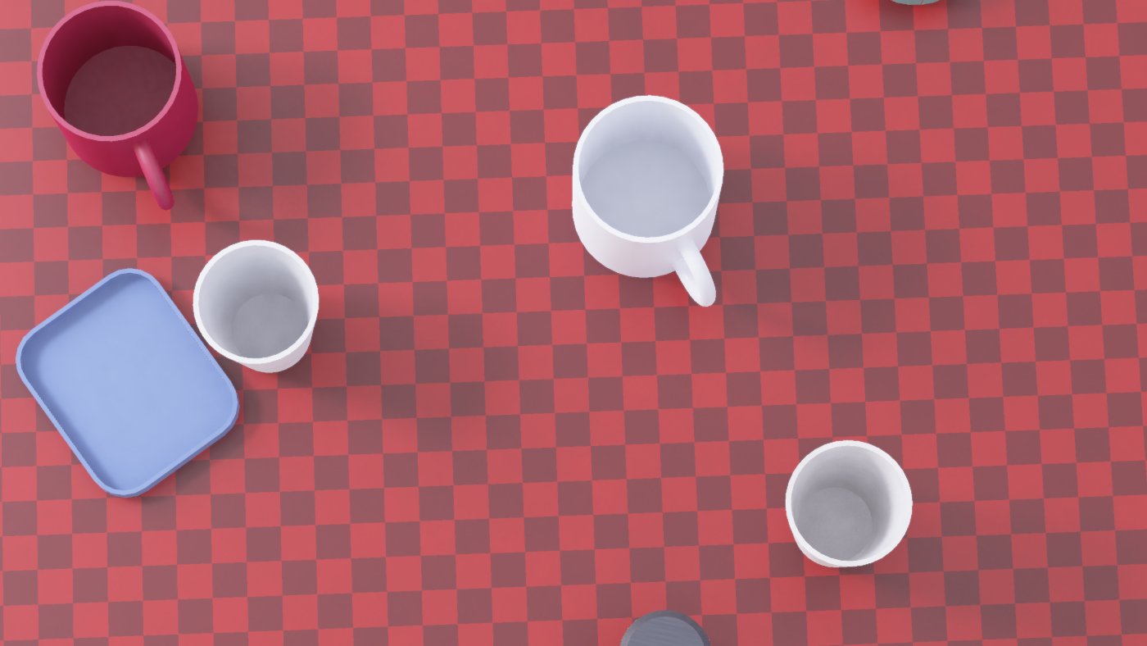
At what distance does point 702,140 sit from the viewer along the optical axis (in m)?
2.154

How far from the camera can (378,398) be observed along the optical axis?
2.209m

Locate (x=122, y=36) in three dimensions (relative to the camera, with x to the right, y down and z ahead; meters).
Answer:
(-0.275, -0.175, 2.219)

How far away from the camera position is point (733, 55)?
2.246m

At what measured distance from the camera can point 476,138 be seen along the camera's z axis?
223.7 cm

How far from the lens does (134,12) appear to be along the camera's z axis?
215.3 cm

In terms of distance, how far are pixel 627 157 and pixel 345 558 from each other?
0.983 feet

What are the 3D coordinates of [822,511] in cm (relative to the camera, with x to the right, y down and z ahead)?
(15.0, 11.3, 219.4)

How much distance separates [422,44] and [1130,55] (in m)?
0.437

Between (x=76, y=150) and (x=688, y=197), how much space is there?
0.374m

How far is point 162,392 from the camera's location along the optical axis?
86.86 inches

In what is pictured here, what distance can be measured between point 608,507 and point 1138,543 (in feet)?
1.052

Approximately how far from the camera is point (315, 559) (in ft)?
7.193

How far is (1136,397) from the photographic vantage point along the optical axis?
7.254 ft

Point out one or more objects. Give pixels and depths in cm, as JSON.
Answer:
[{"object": "mug", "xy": [649, 191], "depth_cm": 222.7}, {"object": "tray", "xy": [127, 383], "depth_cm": 220.7}]
